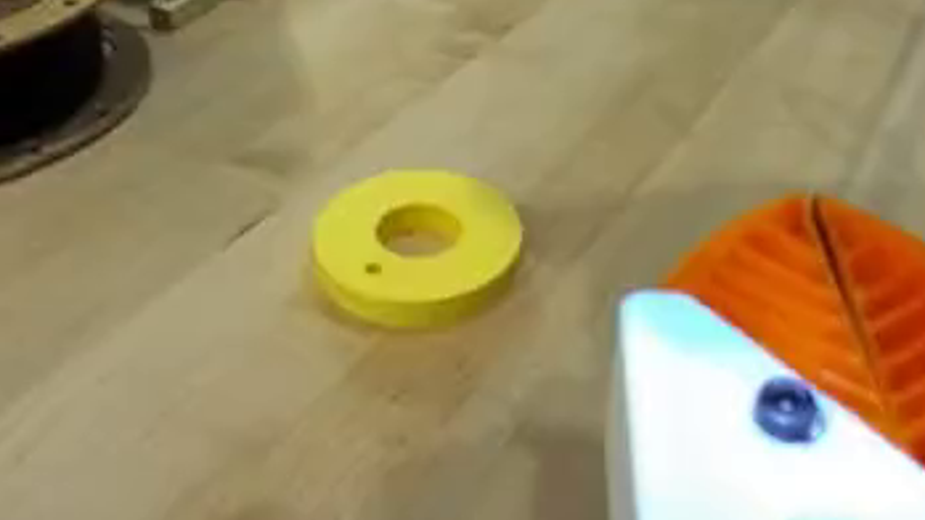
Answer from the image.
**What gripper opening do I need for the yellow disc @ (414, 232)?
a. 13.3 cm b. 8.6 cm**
b. 8.6 cm

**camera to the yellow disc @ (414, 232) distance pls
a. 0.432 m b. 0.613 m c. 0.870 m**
a. 0.432 m

